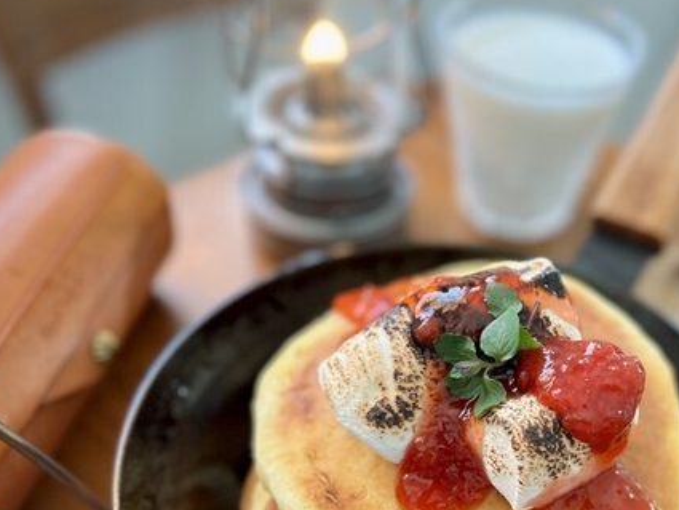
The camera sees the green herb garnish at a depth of 290 millimeters.
